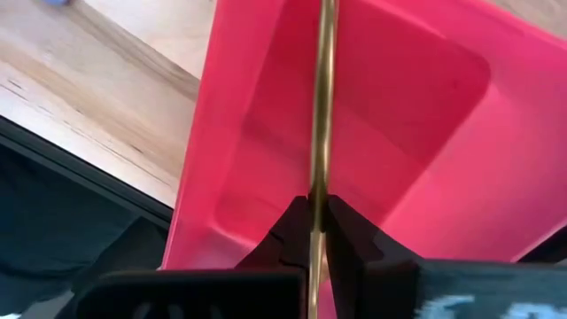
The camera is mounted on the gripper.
Estimate depth: point (x=290, y=97). In meters, please.
Approx. 0.150 meters.
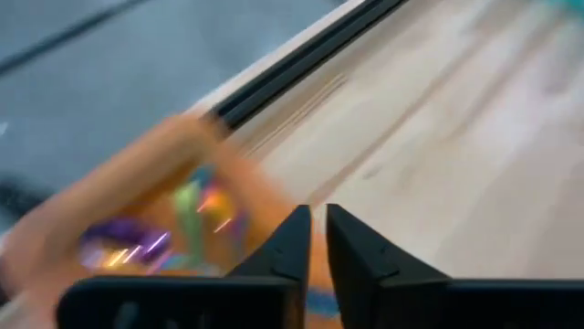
Estimate depth: point (x=519, y=204). In meters, please.
Approx. 0.245 meters.
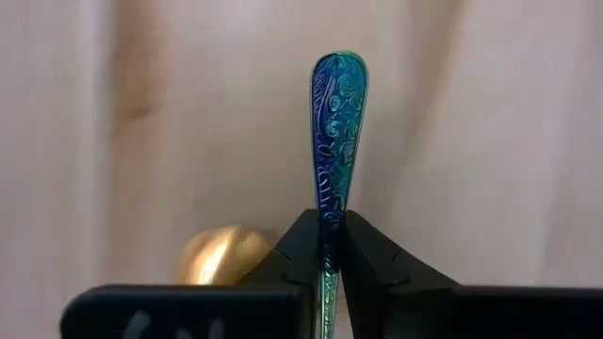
Estimate depth: point (x=342, y=194). In meters, please.
Approx. 0.088 meters.
